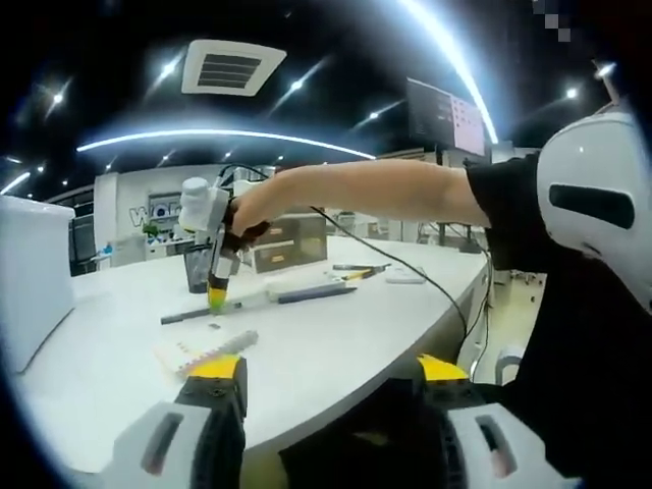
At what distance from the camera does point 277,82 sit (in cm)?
206.9

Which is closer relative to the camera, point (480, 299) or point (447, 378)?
point (447, 378)

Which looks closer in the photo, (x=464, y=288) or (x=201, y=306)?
(x=201, y=306)

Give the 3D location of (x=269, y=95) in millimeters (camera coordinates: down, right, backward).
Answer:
(-2354, -882, -2365)

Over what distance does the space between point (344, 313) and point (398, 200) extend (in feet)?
0.573

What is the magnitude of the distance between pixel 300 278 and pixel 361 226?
4.083 meters

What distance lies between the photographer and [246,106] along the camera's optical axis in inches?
99.58

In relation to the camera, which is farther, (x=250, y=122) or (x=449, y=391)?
(x=250, y=122)

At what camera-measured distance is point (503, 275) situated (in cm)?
224.9

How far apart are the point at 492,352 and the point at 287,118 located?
13.828ft

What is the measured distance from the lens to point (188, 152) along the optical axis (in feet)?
11.896

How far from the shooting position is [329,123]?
3.546 m

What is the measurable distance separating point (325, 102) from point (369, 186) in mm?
3456

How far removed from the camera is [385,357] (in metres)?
0.195

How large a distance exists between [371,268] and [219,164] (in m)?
5.613

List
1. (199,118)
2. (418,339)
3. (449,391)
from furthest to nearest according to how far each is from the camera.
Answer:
1. (199,118)
2. (418,339)
3. (449,391)

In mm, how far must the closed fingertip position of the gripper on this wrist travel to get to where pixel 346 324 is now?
153

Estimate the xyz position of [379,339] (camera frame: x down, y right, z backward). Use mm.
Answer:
(93, 56, -228)

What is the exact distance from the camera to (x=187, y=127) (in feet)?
8.570

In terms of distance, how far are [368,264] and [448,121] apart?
926 mm

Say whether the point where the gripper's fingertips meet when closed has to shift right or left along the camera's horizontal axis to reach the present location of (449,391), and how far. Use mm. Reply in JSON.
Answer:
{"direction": "right", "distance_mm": 53}

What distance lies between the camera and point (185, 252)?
14.78 inches

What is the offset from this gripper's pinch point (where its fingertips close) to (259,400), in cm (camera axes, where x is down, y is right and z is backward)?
(6.5, -5.5, -1.5)

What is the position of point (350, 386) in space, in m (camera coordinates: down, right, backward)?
(0.108, 0.017, -0.157)

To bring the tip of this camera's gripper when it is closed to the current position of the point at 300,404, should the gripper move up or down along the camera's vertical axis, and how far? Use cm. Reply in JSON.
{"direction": "down", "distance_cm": 6.3}

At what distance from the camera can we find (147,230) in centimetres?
223.5

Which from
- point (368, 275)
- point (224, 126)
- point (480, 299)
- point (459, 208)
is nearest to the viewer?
point (459, 208)
